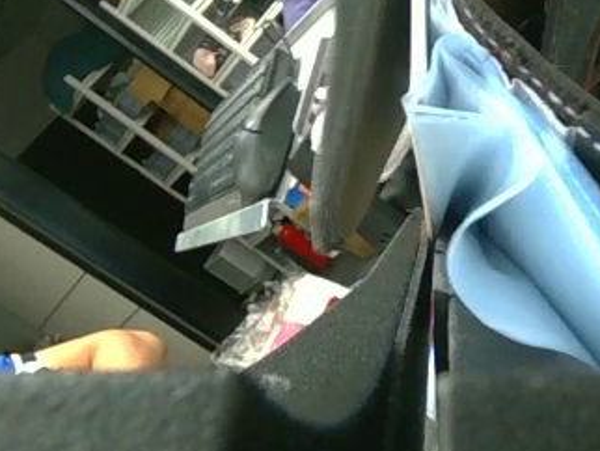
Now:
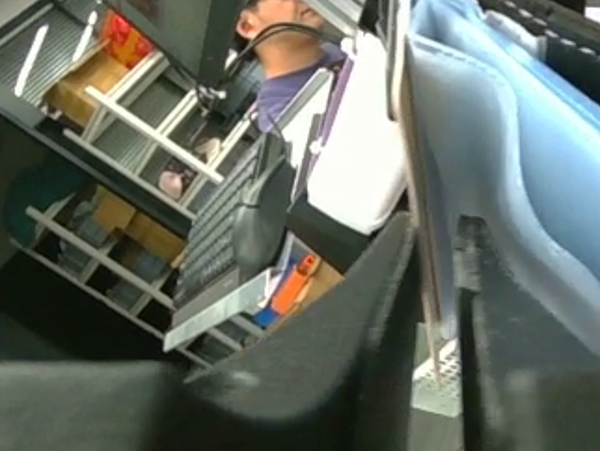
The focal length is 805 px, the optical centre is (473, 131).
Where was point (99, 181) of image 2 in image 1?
[135, 55]
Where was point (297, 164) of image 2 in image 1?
[301, 95]
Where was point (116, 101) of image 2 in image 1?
out of view
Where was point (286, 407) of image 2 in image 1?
on the gripper
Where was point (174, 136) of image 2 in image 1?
[208, 14]
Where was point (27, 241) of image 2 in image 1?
[65, 108]
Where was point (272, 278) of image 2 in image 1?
[272, 211]
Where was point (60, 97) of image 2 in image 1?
out of view
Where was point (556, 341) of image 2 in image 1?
on the gripper
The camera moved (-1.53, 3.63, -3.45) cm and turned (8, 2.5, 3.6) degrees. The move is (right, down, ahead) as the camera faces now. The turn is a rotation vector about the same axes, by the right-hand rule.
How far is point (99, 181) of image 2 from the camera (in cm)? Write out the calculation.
In image 1: (135, 55)
Lens distortion: small
Corrected for the turn = (135, 55) rotated by (-8, -2.5, -3.6) degrees = (93, 190)
Disparity in y = 190 − 181 = 9 px, too small to triangulate
Depth by eye ≈ 432.6 cm
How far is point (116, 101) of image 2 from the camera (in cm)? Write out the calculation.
In image 1: out of view, so can't triangulate
Depth by eye ≈ 428.7 cm
